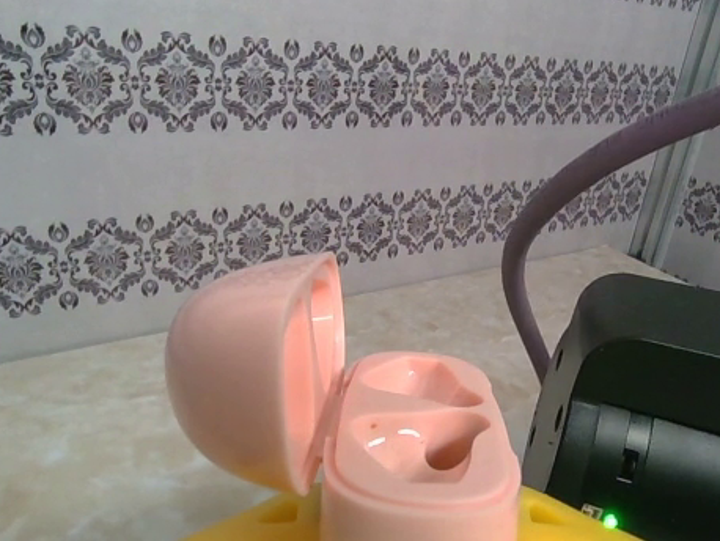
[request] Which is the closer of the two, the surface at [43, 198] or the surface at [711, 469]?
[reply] the surface at [711, 469]
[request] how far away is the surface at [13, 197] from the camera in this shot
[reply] 44.2 cm
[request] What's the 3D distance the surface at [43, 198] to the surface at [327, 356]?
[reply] 43.0 cm
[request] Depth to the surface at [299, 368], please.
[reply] 7.5 cm
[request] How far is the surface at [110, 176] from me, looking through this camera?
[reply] 46.9 cm
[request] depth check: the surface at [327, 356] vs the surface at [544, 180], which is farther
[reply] the surface at [544, 180]
